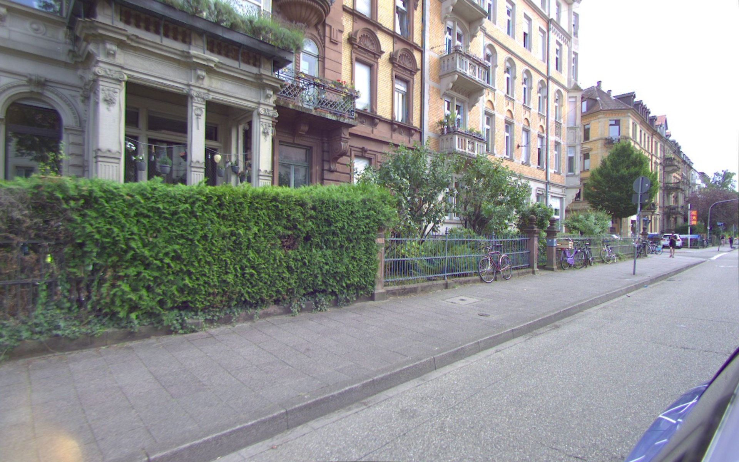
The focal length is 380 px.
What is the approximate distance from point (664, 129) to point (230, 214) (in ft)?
247

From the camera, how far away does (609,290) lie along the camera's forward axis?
31.0 feet

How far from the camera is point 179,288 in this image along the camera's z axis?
198 inches

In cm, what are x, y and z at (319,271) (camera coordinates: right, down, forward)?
(-77, 73, 647)

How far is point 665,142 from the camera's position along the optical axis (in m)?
58.1

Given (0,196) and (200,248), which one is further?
(200,248)

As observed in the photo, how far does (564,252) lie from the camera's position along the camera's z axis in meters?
13.9

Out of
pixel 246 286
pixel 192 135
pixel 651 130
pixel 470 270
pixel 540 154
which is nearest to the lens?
pixel 246 286

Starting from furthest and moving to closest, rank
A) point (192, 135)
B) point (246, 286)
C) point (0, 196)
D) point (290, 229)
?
point (192, 135) → point (290, 229) → point (246, 286) → point (0, 196)

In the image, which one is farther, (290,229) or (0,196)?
(290,229)

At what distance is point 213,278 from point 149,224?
1.05 meters

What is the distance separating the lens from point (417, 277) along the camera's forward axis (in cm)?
917

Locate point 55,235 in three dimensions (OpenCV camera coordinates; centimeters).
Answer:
(-346, 10, 428)

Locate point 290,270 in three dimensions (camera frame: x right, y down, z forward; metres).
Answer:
(-1.19, 0.68, 6.19)

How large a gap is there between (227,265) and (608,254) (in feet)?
61.3

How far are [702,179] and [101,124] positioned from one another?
345ft

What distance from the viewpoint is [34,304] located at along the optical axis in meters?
4.18

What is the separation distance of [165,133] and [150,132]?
39cm

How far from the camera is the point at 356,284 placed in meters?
7.12

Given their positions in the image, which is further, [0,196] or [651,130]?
[651,130]

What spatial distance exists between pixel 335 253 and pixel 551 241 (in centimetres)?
1000

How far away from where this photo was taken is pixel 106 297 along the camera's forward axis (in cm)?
449

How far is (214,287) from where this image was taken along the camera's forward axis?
530cm
